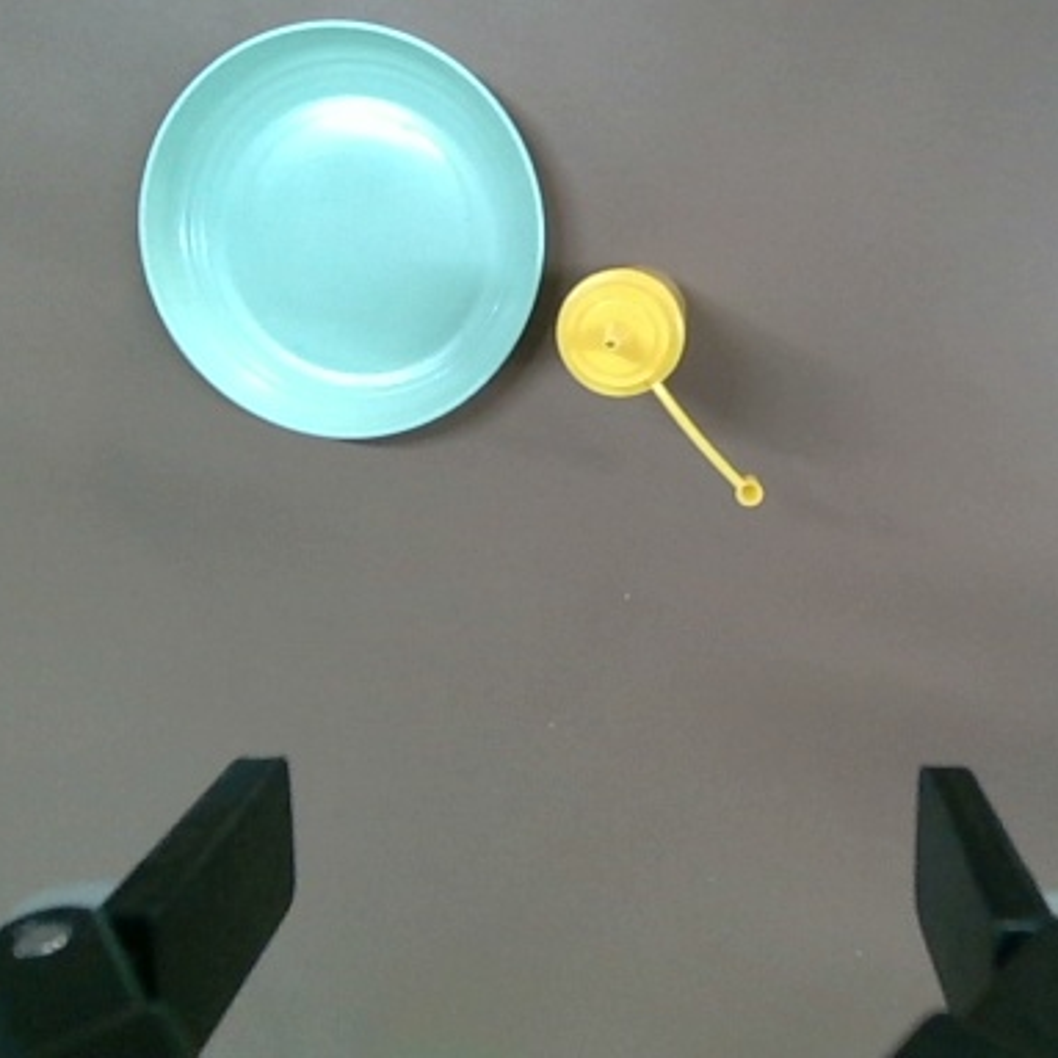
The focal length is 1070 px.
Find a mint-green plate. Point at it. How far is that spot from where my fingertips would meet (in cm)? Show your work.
Where the fingertips would meet: pixel (612, 789), depth ≈ 16.4 cm
Mint-green plate: pixel (341, 200), depth ≈ 53.4 cm
Forward = object depth − fingertip depth = 53.4 − 16.4 = 37.0 cm
Right of the fingertips ≈ -16.0 cm
Down from the fingertips ≈ -16.0 cm
Straight-line distance = √(forward² + right² + down²) = √(37.0² + (-16.0)² + (-16.0)²) = 43.4 cm
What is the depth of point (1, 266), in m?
0.551
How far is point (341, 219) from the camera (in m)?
0.535
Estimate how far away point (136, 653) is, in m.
0.577
